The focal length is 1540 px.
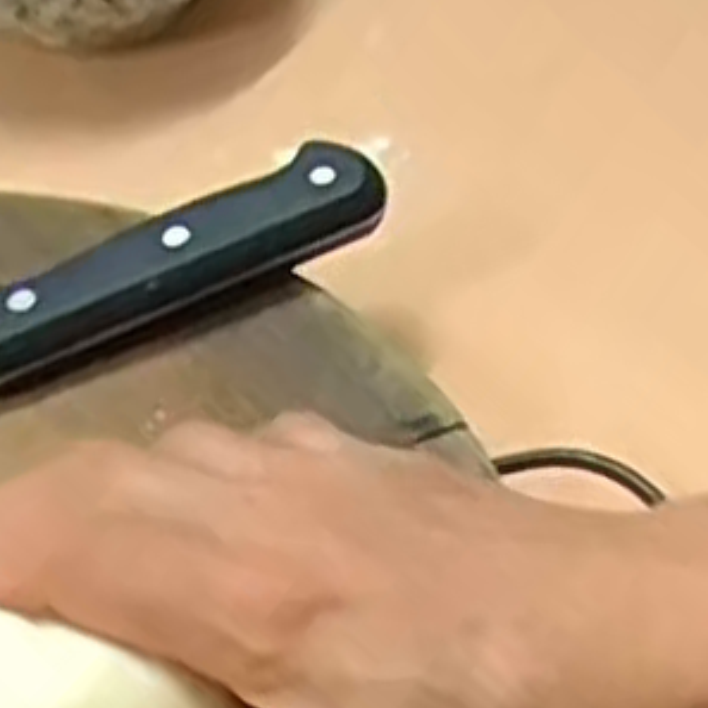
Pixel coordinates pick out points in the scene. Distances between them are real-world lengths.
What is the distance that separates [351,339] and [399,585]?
0.410 ft

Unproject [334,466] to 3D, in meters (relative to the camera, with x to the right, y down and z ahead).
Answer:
(-0.004, 0.022, 0.305)

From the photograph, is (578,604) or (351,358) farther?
(351,358)

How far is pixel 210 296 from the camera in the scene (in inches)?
15.97

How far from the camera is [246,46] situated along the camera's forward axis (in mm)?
560

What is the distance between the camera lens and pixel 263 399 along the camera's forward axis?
38.6cm

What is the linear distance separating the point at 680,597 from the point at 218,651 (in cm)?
8.3

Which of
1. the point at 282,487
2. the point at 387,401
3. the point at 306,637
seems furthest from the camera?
the point at 387,401

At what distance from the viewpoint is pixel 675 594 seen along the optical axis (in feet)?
0.891

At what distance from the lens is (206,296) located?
403mm

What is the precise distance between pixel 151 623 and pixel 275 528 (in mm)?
29

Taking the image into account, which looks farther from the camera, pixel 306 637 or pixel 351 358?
pixel 351 358

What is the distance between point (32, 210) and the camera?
45.0cm

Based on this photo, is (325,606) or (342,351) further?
(342,351)

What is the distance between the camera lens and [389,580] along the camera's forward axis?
0.277 metres

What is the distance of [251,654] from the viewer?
0.891 feet

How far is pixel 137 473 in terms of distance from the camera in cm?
30.4

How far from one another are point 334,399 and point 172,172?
0.181m

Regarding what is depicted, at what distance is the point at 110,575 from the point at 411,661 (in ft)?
0.183

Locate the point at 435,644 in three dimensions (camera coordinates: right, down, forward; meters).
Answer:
(0.014, 0.052, 0.270)

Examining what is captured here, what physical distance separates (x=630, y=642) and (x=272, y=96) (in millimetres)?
320

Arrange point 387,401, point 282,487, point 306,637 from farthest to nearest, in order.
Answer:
point 387,401, point 282,487, point 306,637

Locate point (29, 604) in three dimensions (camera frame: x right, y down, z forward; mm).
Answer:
(-57, 45, 279)
